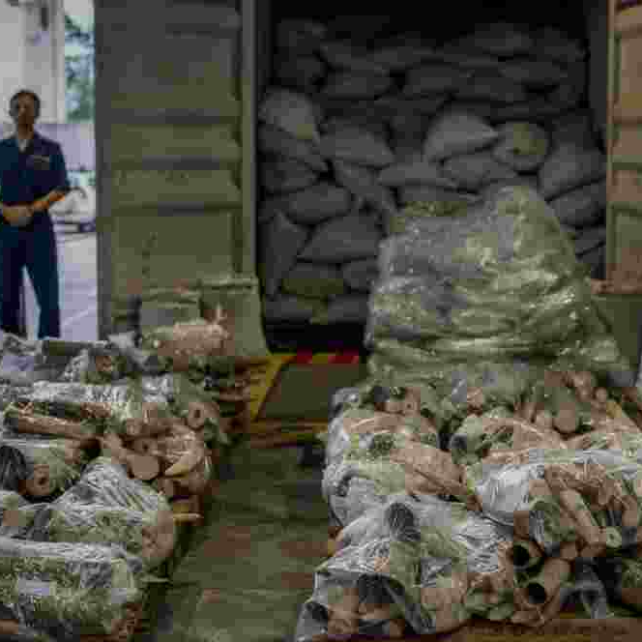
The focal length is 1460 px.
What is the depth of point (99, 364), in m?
6.71
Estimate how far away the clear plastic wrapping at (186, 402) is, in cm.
659.0
